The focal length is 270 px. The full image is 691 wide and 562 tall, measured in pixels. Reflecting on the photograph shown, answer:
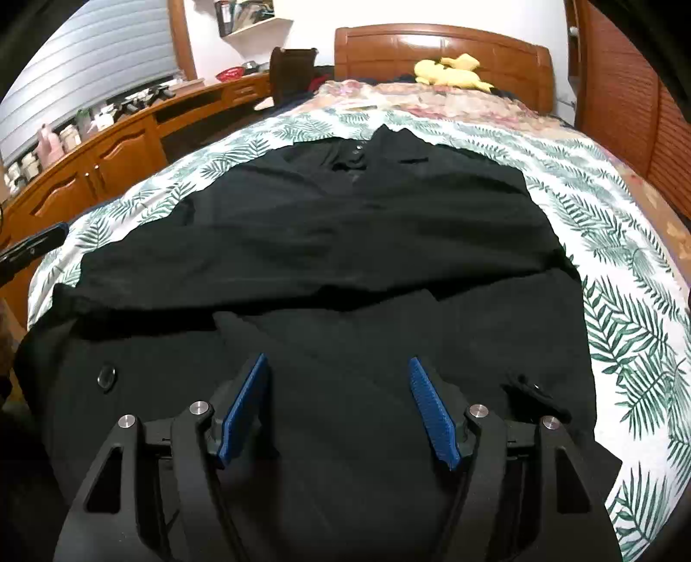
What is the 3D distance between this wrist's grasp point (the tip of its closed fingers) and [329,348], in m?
0.013

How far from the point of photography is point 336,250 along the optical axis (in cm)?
17.0

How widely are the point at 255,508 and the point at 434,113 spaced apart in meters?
1.089

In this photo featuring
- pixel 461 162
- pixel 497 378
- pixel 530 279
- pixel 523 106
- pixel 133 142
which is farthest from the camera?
pixel 523 106

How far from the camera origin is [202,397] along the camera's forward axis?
0.401 feet

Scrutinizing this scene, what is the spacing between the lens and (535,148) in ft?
1.462

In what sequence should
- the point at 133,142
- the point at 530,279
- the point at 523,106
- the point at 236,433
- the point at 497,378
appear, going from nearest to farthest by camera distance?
the point at 236,433, the point at 497,378, the point at 530,279, the point at 133,142, the point at 523,106

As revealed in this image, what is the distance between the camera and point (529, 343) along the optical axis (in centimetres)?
13.2

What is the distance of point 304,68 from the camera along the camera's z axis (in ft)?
3.660

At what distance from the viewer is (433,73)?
105.5 centimetres

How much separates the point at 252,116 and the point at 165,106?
0.605 m

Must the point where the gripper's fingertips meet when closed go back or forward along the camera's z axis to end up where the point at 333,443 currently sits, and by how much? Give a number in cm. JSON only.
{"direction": "back", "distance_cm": 2.9}

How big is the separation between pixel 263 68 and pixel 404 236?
7.636 ft

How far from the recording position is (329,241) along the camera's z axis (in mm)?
175

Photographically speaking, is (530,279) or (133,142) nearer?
(530,279)

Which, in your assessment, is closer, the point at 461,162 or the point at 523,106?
the point at 461,162

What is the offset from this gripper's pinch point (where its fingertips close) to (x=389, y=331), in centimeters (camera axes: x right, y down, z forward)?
(2.8, -1.1, 1.7)

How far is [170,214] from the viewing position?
29.2 cm

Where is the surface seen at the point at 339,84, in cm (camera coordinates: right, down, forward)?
(0.5, -118.5, 122.6)

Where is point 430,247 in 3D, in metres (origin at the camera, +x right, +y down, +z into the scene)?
(0.061, -0.026, 0.169)

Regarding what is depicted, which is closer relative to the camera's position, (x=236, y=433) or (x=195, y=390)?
(x=236, y=433)

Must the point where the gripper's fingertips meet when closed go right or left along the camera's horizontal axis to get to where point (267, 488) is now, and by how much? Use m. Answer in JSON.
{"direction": "left", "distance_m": 0.032}

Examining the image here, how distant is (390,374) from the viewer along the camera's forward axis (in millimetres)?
127

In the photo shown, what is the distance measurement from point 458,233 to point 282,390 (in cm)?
15.3

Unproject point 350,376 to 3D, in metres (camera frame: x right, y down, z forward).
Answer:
(0.006, 0.043, 0.122)

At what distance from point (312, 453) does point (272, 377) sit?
0.042 metres

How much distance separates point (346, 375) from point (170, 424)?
0.082 metres
